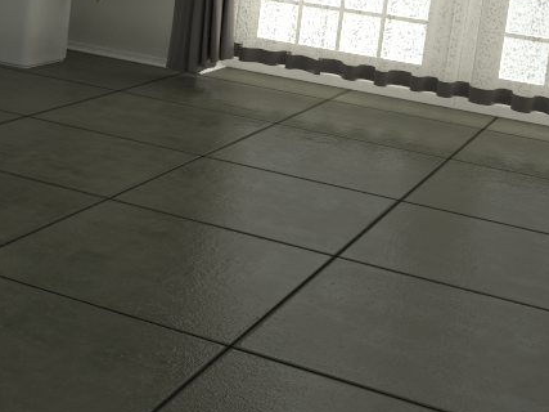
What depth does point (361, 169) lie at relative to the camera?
346cm

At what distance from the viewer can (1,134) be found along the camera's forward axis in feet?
10.8

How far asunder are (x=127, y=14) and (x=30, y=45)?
1.93 ft

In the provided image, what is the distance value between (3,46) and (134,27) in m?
0.65

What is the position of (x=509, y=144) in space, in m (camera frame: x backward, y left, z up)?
(-4.07, -0.80, 0.22)

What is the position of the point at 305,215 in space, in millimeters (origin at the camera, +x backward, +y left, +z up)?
(-2921, -75, -21)

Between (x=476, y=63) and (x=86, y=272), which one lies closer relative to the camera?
(x=86, y=272)

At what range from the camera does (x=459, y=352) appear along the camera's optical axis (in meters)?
2.23

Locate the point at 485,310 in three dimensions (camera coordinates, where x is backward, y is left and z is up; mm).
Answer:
(-2455, -423, -205)

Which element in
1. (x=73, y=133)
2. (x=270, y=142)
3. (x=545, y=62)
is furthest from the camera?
(x=545, y=62)

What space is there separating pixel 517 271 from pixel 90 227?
98cm

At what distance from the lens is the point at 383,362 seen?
6.97ft

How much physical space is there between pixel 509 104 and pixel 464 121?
0.19m

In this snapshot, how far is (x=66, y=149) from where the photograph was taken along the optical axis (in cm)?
322

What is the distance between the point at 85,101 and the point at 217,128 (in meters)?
0.49

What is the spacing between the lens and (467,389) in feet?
6.80

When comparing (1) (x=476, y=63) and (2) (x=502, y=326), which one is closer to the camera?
(2) (x=502, y=326)

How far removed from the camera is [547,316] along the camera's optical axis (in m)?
2.48

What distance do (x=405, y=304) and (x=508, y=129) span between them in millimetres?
2059

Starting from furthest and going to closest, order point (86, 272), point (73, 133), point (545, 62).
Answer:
1. point (545, 62)
2. point (73, 133)
3. point (86, 272)

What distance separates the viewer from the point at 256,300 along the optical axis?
7.61ft

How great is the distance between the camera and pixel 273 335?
2.17 m

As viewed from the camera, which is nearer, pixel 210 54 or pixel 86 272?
pixel 86 272
